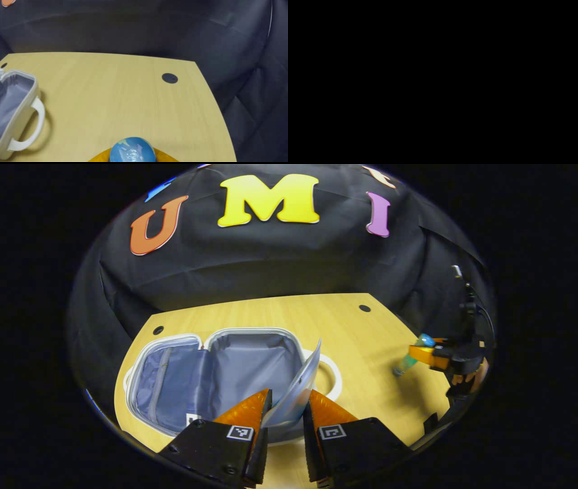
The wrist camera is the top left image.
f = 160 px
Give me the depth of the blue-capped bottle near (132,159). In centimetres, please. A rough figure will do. 10
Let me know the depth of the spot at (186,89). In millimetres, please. 481
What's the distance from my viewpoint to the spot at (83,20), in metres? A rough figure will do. 0.57
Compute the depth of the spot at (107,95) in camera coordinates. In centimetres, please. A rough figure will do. 42
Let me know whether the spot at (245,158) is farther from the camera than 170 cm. No.
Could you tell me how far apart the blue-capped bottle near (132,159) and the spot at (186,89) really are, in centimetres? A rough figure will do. 40
